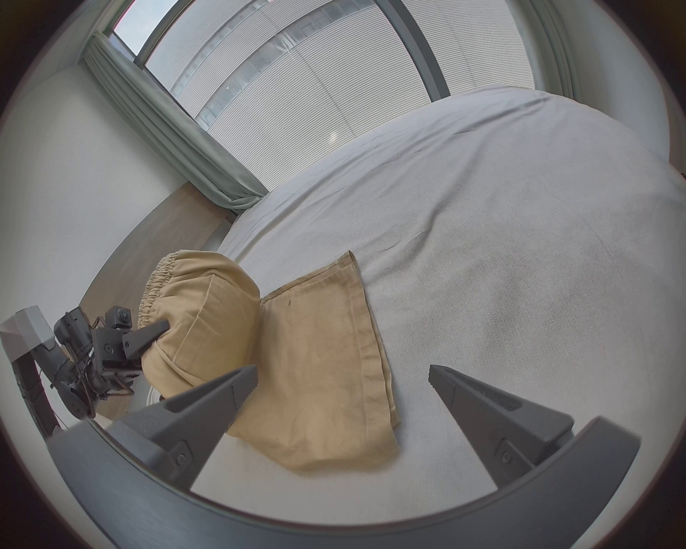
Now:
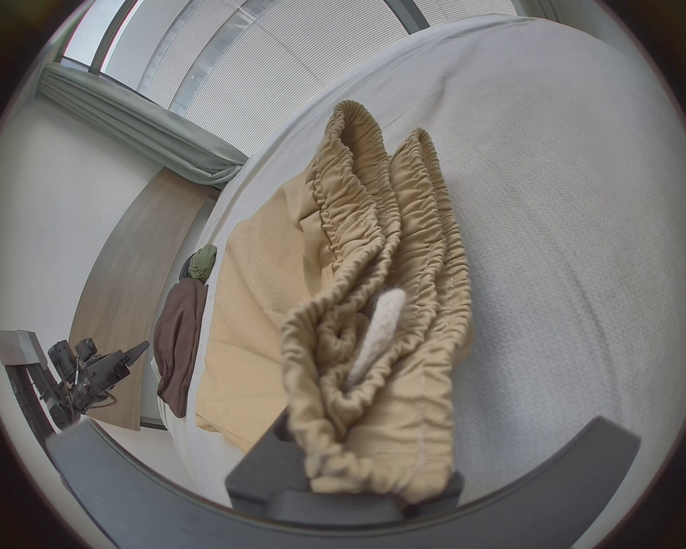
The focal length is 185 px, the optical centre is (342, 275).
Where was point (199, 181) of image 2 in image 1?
[219, 204]
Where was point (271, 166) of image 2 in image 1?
[292, 228]
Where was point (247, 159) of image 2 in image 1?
[266, 192]
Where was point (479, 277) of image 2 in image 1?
[400, 382]
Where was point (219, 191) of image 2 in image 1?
[235, 216]
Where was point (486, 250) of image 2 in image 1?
[407, 370]
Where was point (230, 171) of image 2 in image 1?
[249, 200]
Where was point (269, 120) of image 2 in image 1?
[293, 161]
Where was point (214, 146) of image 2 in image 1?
[238, 174]
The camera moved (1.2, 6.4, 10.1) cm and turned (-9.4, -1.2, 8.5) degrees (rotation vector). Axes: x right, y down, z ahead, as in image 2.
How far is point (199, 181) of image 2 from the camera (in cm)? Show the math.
Same point in image 1: (219, 204)
Lens distortion: too large to triangulate
Depth by eye: about 95.0 cm
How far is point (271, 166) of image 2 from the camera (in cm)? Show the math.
Same point in image 1: (292, 228)
Lens distortion: too large to triangulate
Depth by eye: about 38.4 cm
